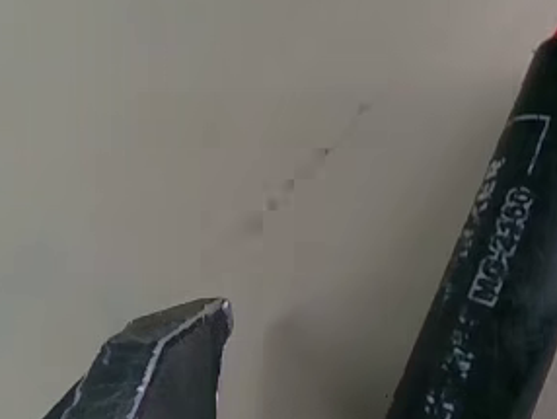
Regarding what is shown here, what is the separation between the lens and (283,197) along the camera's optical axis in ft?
0.40

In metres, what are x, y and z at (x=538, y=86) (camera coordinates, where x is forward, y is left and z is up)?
(0.106, -0.037, 0.017)

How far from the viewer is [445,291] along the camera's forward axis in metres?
0.10

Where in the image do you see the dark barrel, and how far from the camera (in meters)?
(495,342), 0.095 meters

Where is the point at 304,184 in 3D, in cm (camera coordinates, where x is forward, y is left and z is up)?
(12.2, -0.4, 0.4)

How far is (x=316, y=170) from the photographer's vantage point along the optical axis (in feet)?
0.40

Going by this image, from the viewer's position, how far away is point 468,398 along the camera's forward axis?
9.4 centimetres

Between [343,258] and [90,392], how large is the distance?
0.05 meters

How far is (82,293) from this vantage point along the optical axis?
0.12m

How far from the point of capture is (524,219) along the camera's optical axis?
99 millimetres

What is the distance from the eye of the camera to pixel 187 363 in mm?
86

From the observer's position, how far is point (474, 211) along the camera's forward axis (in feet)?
0.34

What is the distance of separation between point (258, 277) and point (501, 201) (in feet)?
0.13

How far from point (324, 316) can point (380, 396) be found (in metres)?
0.01

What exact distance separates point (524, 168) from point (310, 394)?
1.75 inches
